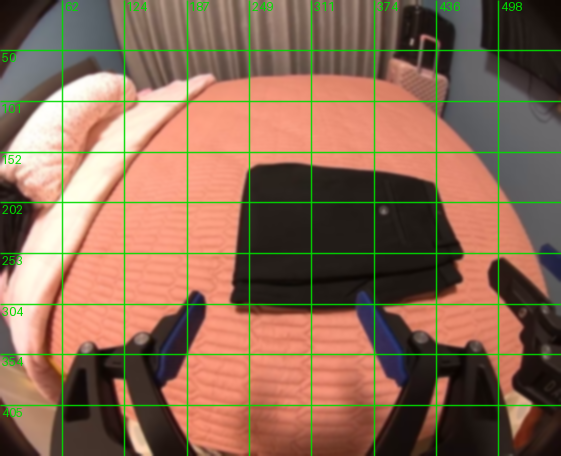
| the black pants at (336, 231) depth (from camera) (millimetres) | 302 |
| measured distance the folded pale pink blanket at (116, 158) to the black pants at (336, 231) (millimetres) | 622 |
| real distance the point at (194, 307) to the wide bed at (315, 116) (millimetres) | 647 |
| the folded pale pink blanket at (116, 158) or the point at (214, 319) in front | point at (214, 319) |
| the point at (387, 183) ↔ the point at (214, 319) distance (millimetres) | 345 |
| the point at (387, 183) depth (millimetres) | 341 |
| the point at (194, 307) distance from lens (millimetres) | 99 |
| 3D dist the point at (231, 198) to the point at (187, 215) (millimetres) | 86 |
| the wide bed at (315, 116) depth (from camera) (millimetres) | 587 |
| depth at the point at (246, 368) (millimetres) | 216 |
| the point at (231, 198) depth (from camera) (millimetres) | 383 |
